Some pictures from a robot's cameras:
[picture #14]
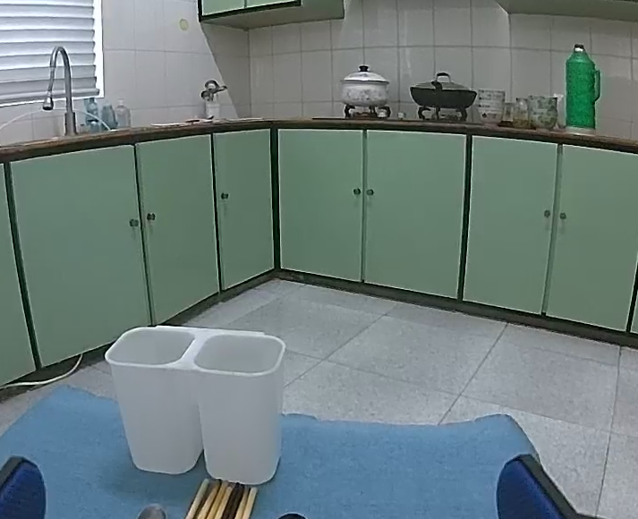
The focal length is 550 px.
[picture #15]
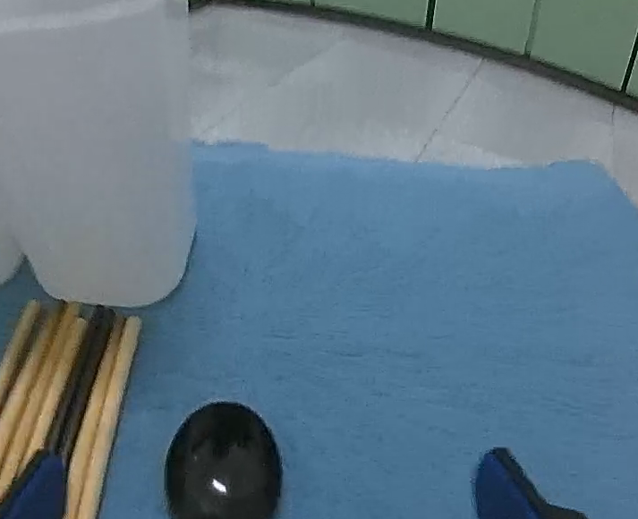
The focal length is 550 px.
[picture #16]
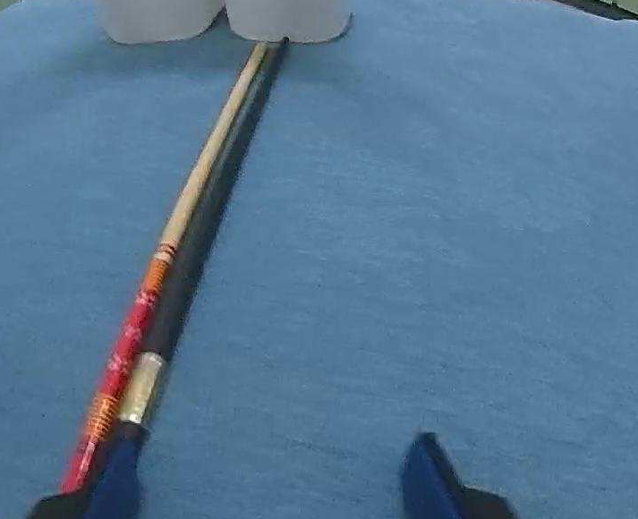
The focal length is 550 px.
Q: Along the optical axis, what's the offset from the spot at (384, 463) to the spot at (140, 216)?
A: 0.06 meters.
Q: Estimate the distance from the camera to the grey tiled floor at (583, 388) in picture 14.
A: 1.63 meters.
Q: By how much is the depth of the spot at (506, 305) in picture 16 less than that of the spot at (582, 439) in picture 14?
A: 1.19 meters.
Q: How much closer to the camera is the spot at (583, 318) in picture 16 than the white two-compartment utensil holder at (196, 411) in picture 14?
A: 0.29 meters.
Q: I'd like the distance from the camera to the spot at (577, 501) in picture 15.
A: 0.15 meters.
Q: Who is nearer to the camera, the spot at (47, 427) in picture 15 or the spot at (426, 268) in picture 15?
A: The spot at (47, 427) in picture 15.
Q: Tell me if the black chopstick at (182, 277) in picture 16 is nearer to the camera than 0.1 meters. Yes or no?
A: No.
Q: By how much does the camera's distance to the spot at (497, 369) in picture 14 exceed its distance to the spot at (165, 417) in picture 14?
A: 1.33 meters.
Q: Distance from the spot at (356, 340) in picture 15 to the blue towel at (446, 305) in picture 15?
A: 0.04 meters.
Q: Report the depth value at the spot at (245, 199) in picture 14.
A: 2.46 meters.
